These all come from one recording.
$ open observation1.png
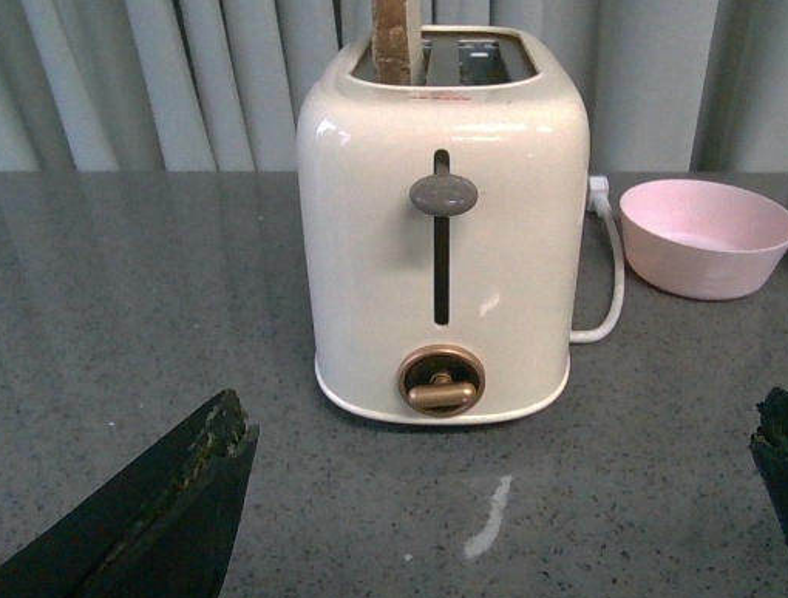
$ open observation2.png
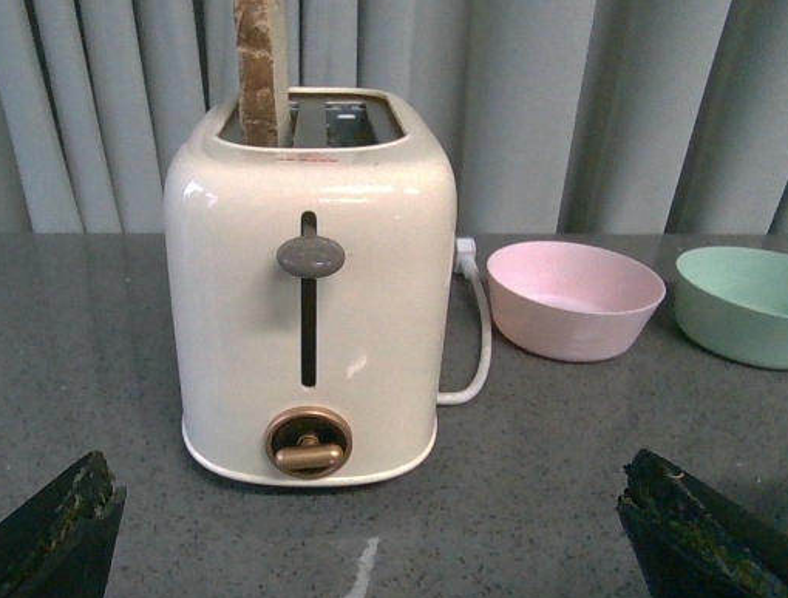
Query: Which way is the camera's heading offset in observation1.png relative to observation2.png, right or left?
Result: left
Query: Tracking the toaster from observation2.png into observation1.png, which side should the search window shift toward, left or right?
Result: right
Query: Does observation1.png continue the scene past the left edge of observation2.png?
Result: yes
